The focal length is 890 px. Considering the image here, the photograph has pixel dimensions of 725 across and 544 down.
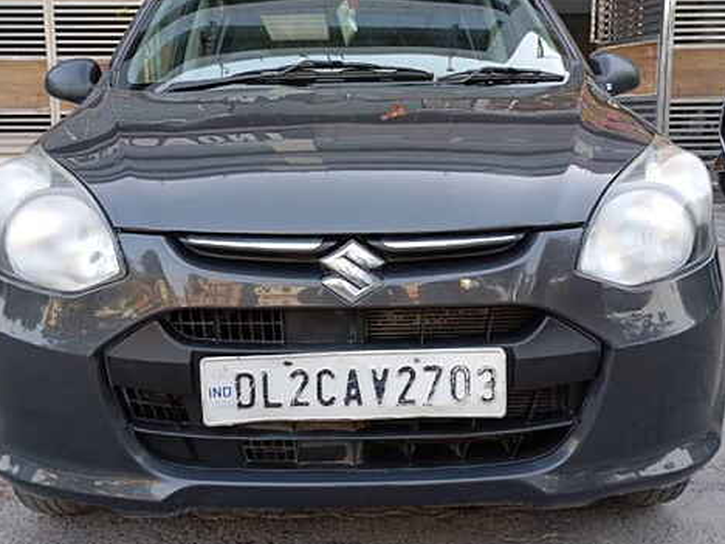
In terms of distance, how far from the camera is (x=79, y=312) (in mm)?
1597

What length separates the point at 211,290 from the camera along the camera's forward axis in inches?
60.7

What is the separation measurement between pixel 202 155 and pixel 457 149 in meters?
0.50

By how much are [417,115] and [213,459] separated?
0.85 meters

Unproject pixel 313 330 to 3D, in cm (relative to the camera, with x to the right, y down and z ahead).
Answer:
(-9, 10, 158)

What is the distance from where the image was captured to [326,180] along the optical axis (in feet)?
5.34

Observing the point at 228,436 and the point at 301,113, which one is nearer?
the point at 228,436

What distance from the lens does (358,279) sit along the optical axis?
1.53 m

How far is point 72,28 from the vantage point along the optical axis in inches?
289

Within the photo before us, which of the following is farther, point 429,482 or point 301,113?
point 301,113

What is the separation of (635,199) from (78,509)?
4.58 ft

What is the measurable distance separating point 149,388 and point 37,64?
6.59 meters

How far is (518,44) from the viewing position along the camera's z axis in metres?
2.55

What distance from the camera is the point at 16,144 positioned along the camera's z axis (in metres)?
7.53

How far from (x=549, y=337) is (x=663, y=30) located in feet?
19.1

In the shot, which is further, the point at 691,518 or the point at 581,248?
the point at 691,518

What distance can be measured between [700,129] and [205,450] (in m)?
6.27

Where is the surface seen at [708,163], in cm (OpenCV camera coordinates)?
(259, -81, 667)

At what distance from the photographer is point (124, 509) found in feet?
5.34

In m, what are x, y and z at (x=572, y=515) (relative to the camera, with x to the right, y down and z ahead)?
(0.49, 0.57, 2.11)

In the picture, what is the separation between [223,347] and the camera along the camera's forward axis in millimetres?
1569
